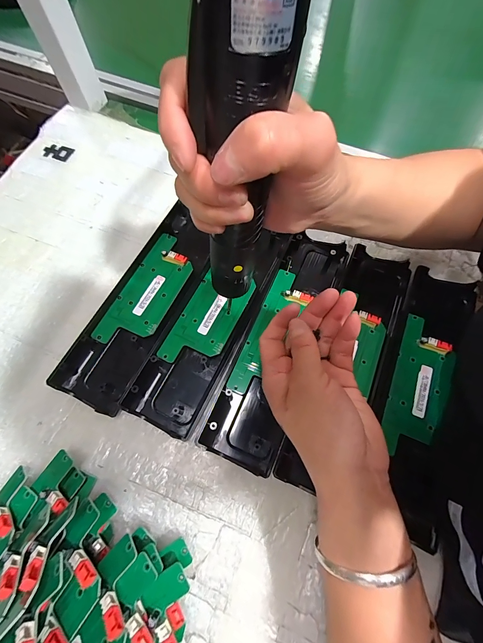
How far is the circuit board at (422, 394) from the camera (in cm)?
26.9
